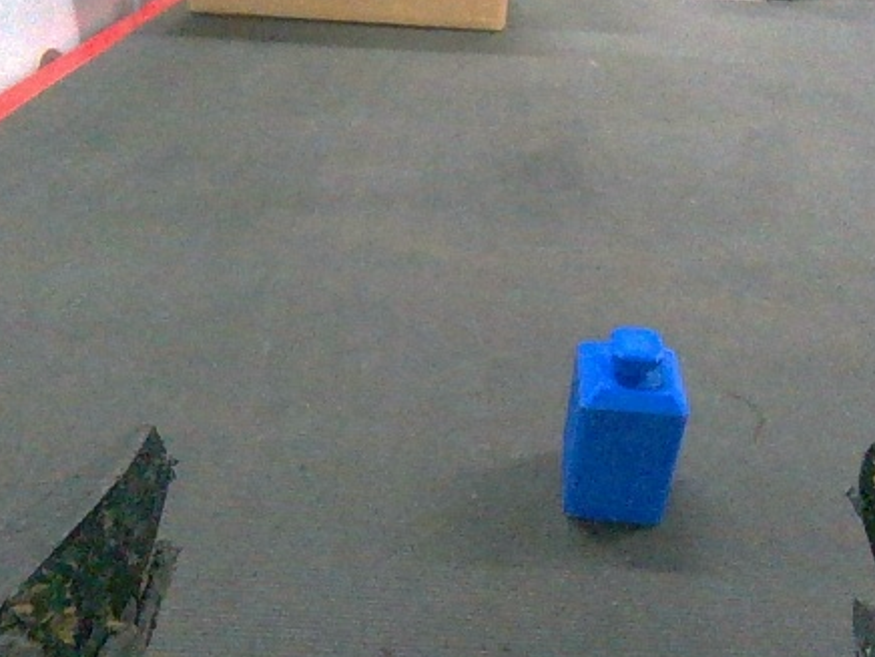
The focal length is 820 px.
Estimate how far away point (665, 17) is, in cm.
127.8
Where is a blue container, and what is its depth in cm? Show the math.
Pixel: (627, 406)
Edges: (569, 417), (682, 433)
Size in the image = √((682 - 569)² + (433 - 417)²) = 114 px
Real size ≈ 4.8 cm
Distance from the camera = focal length · real size / size in the image = 820 · 4.8 / 114 = 34.5 cm
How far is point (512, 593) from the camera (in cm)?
34.6
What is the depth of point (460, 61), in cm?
101.5
